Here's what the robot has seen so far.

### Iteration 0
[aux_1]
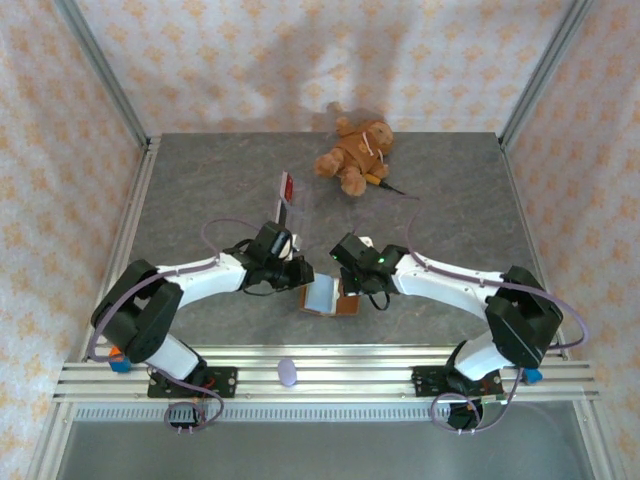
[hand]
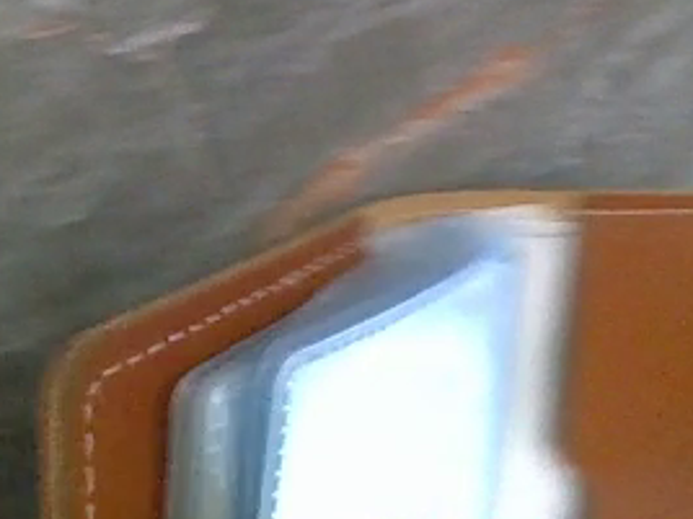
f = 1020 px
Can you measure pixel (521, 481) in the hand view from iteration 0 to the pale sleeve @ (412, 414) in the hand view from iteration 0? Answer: 1.3 inches.

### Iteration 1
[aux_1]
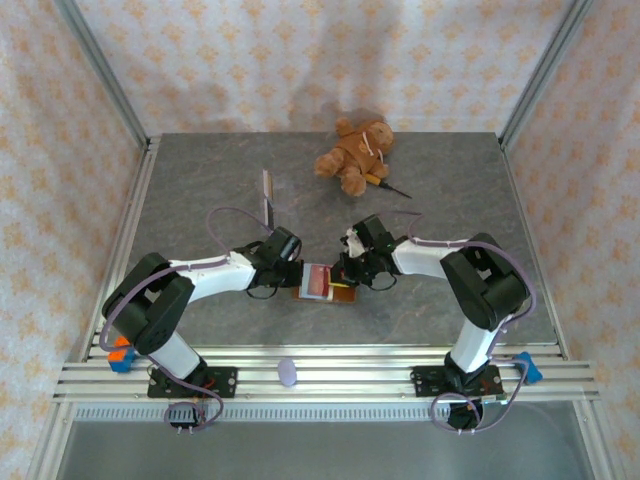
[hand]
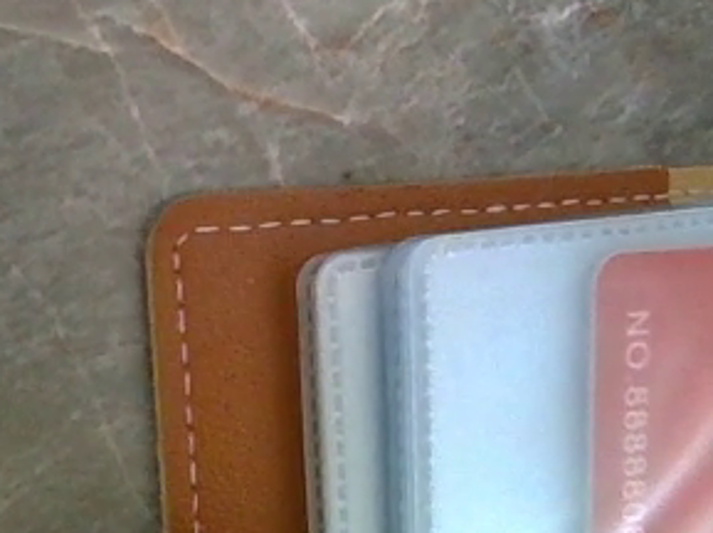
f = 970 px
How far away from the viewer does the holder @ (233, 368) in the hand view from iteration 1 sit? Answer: 3.7 inches.

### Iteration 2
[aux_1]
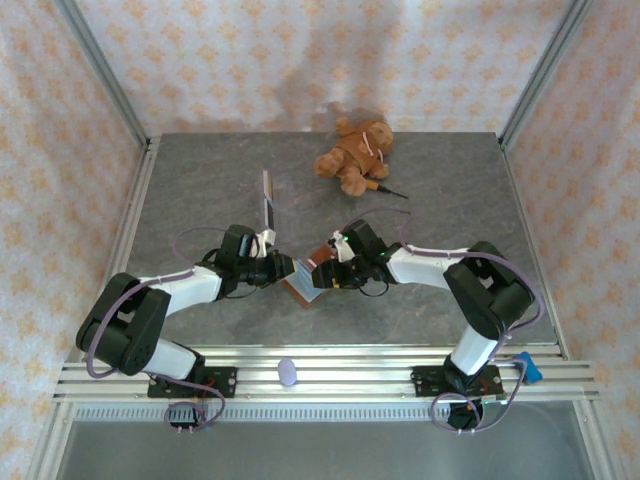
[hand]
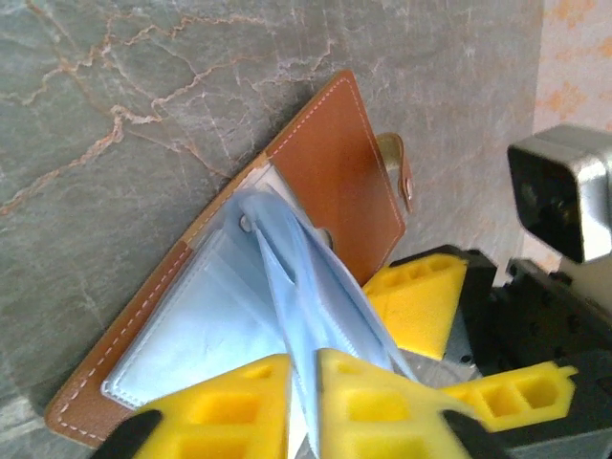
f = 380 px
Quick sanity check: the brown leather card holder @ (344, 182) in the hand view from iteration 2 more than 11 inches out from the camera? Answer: Nope.
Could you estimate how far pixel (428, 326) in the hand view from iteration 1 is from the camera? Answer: 3.5 inches.
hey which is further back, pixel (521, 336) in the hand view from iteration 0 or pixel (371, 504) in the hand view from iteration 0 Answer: Pixel (521, 336) in the hand view from iteration 0.
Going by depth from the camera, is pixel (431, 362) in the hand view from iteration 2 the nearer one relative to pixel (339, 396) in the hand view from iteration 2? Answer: Nope.
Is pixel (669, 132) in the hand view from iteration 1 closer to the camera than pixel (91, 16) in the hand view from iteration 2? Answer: Nope.
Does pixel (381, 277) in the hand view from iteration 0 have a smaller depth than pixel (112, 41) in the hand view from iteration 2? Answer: Nope.
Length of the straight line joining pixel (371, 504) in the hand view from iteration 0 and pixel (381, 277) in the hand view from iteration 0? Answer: 1.1 inches.
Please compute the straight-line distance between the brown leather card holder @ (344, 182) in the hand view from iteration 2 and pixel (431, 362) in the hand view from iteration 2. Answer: 8.6 inches.
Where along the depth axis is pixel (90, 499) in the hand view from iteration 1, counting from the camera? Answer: 3.6 inches.
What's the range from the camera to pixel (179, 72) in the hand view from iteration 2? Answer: 4.5 inches.
